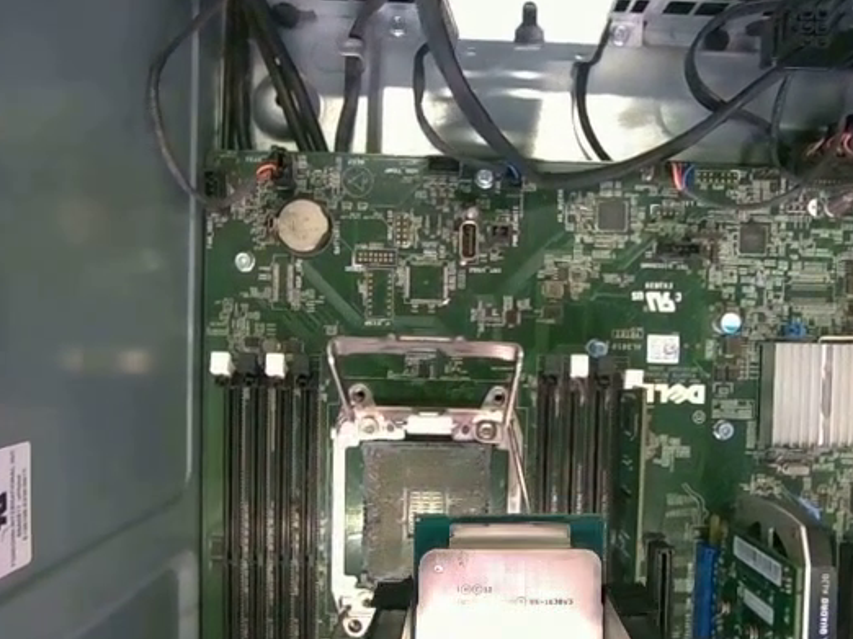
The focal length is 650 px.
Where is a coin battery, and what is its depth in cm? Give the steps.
Position in the image: (299, 223)
Edge pixels: (284, 205), (322, 244)
Span in the image = √((322 - 284)² + (244 - 205)²) = 54 px
True span ≈ 2.1 cm
Distance from the camera = focal length · true span / span in the image = 650 · 2.1 / 54 = 25.3 cm
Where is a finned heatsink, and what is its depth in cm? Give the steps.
Position in the image: (822, 394)
Edge pixels: (821, 342), (821, 446)
Span in the image = 446 - 342 = 104 px
True span ≈ 4.2 cm
Distance from the camera = focal length · true span / span in the image = 650 · 4.2 / 104 = 26.2 cm
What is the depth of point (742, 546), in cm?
23.4
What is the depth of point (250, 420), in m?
0.259
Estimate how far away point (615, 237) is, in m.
0.264
